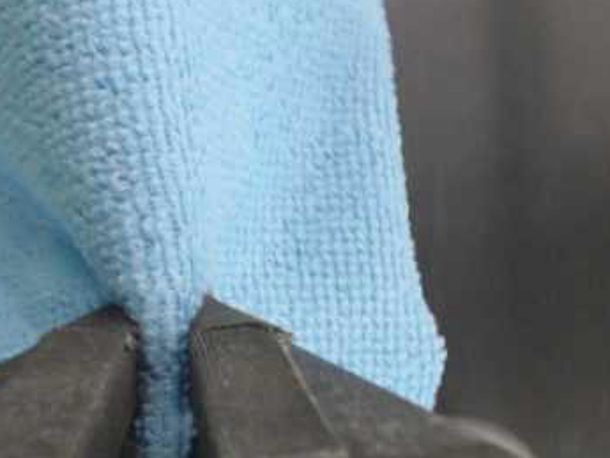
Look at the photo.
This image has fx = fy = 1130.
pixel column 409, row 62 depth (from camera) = 378 mm.
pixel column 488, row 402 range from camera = 368 mm.
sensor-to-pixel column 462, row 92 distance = 378 mm.
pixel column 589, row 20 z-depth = 383 mm.
